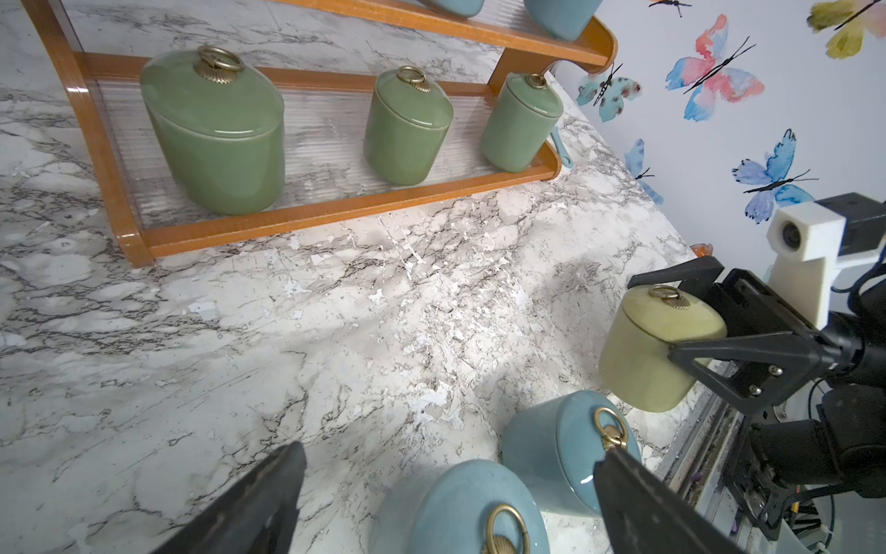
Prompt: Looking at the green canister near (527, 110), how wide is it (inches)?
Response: About 2.9 in.

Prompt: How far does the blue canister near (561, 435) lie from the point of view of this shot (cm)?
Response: About 20.4 cm.

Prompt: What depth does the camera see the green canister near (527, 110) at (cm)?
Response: About 35.7 cm.

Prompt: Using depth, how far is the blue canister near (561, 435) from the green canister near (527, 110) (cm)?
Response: About 31.8 cm.

